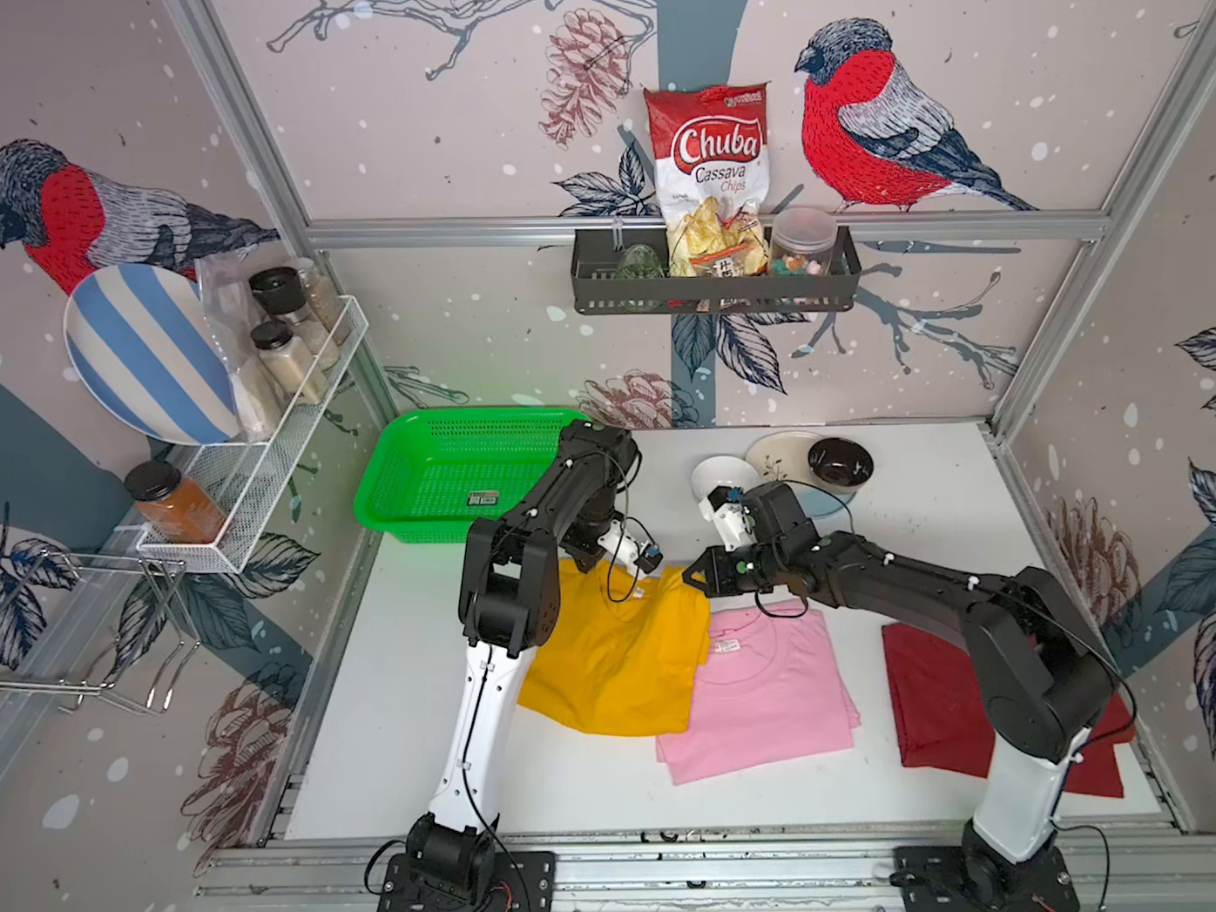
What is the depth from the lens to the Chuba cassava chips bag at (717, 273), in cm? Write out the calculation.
Edges: (668, 277), (766, 269)
True size ≈ 14.6 cm
Apparent size = √((766 - 668)² + (277 - 269)²) = 98 px
Focal length ≈ 630 px
Depth = focal length × true size / apparent size = 630 × 14.6 / 98 = 93.9 cm
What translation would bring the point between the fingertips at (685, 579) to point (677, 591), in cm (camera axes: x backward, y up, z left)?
0.6, -1.6, 1.1
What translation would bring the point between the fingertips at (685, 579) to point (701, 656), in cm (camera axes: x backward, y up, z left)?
1.6, -10.6, -2.3
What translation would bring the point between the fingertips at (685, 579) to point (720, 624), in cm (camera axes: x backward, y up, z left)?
-6.0, -7.9, -5.6
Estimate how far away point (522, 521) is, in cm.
66.7
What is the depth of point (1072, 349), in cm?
108.1
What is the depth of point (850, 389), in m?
1.24
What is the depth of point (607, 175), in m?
0.93
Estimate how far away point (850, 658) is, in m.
0.93
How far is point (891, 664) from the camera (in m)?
0.92
